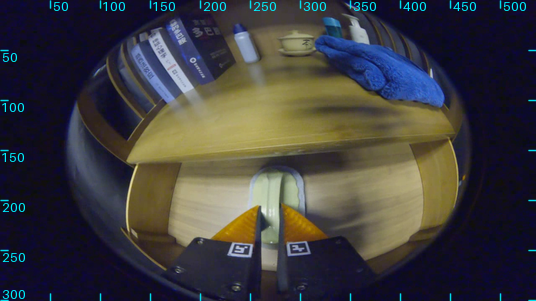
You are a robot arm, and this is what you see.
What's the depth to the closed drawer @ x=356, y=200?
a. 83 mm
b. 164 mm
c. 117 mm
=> b. 164 mm
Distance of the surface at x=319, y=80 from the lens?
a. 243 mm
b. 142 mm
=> b. 142 mm
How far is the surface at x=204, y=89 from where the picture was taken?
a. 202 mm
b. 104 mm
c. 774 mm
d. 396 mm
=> a. 202 mm
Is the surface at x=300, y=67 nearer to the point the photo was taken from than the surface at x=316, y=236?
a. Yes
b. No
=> b. No
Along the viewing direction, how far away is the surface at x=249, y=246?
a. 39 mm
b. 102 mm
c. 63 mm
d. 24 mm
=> c. 63 mm
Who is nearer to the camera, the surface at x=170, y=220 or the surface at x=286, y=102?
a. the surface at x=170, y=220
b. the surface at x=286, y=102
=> b. the surface at x=286, y=102
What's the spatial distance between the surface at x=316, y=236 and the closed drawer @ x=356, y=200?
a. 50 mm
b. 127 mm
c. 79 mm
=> b. 127 mm
